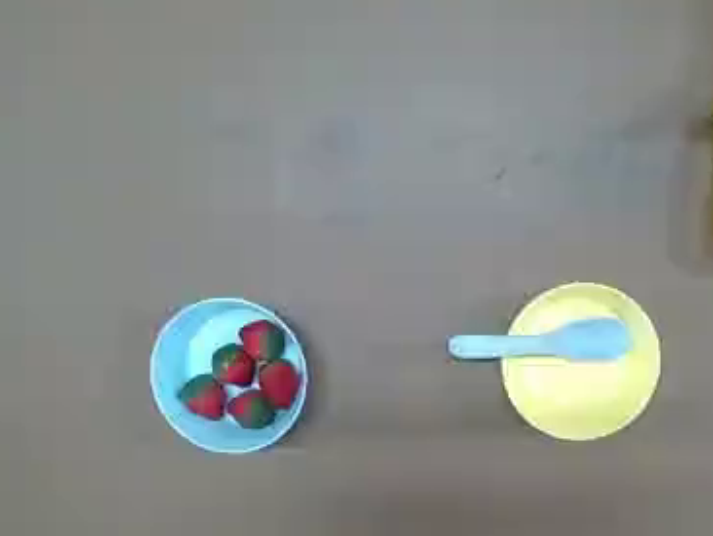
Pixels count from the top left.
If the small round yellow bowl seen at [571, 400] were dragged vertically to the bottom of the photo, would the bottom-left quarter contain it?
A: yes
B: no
B: no
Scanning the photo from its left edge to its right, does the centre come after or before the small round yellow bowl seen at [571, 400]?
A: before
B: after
A: before
